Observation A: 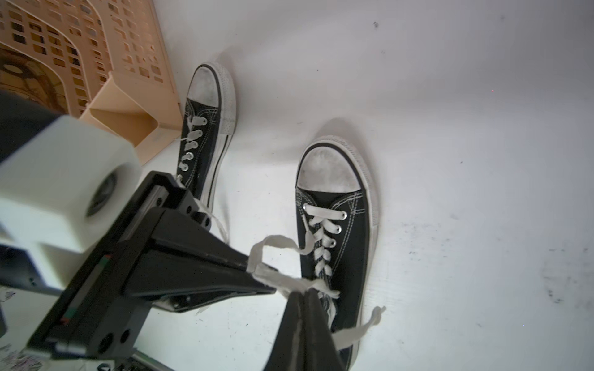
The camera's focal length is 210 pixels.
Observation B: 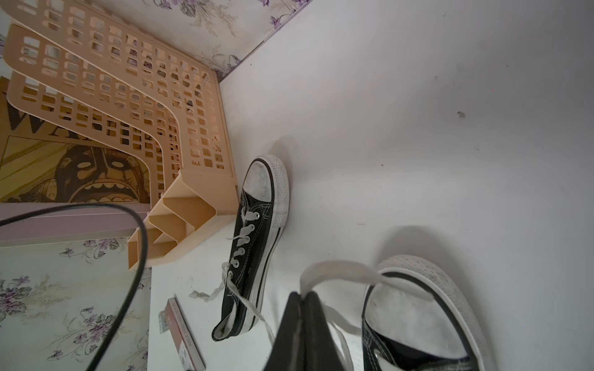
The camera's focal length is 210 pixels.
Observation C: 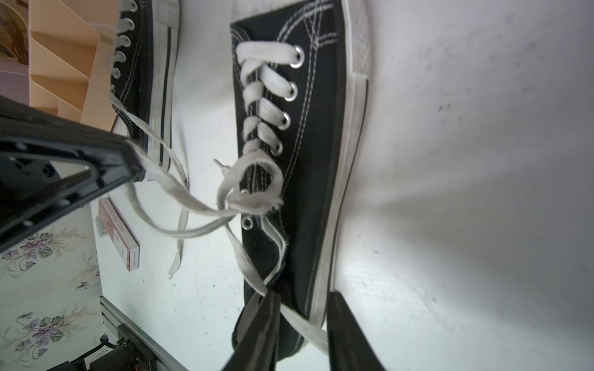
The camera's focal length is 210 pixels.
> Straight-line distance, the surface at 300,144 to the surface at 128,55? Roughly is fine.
roughly 23cm
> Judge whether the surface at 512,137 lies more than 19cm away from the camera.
no
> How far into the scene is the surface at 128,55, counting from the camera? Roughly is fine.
Approximately 22cm.
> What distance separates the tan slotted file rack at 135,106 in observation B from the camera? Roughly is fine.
The camera is 39cm from the tan slotted file rack at 135,106 in observation B.
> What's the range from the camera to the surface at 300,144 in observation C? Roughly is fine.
Its depth is about 12cm.
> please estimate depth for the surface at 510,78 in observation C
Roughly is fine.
Around 9cm.
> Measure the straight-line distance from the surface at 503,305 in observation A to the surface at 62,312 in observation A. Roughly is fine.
Just about 31cm.
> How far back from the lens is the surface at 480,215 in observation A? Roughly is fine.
That's 19cm.
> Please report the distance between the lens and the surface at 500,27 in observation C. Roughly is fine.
It's 9cm away.
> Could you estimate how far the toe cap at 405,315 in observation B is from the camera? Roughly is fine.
15cm or so.
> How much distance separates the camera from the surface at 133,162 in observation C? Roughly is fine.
Depth: 9cm.
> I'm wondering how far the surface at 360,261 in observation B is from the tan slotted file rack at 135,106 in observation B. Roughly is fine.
roughly 46cm
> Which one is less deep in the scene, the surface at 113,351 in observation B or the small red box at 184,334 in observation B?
The small red box at 184,334 in observation B is in front.
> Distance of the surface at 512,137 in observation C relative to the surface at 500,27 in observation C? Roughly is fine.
4cm
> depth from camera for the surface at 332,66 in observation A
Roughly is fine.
Maybe 24cm.
